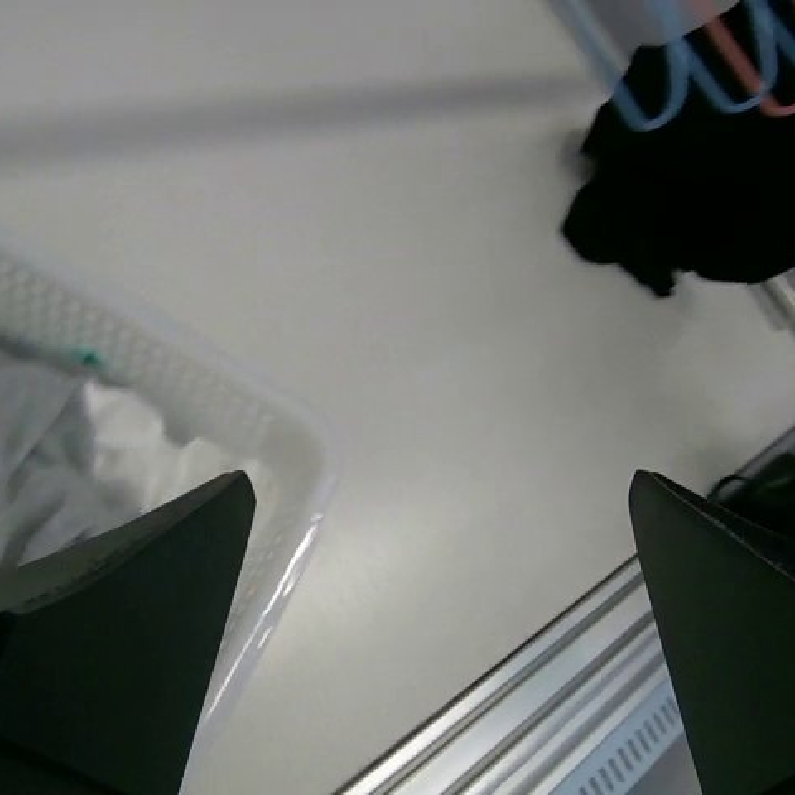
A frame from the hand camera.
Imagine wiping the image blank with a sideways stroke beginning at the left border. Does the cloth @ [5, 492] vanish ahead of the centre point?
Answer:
yes
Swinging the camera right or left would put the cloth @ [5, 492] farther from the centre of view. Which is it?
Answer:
right
